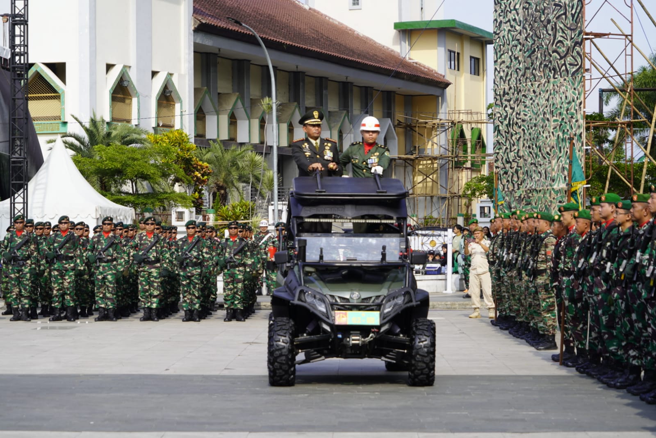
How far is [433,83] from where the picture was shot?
67.6m

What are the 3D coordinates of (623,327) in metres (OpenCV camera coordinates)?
(3.15, 1.16, 10.95)

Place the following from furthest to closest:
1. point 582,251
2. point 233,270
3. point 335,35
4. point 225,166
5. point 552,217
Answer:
point 335,35
point 225,166
point 233,270
point 552,217
point 582,251

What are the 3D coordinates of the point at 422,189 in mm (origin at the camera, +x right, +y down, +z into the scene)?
(6311, -1999, 68562)

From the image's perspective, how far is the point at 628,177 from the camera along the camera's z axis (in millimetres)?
54781

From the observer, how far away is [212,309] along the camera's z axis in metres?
23.6

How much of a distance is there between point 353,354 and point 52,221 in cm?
1816

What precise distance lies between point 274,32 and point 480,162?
2018 centimetres

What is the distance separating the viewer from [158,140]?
37.1 m

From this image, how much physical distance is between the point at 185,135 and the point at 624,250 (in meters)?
30.1

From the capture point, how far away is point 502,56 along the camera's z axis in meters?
24.7

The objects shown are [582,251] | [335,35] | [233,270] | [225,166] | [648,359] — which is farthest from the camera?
[335,35]

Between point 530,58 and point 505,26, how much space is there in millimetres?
1420

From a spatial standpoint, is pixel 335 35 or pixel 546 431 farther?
pixel 335 35

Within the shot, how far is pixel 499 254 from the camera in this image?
59.3ft

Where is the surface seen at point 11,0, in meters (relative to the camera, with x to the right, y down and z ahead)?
(-8.47, -5.85, 27.47)

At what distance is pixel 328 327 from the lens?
1084 cm

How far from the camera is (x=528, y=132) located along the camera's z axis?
23.9m

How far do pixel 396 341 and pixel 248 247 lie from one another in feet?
34.2

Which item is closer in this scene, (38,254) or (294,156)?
(294,156)

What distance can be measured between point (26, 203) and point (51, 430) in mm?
18819

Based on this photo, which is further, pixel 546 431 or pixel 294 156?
pixel 294 156

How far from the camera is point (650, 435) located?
27.3 feet
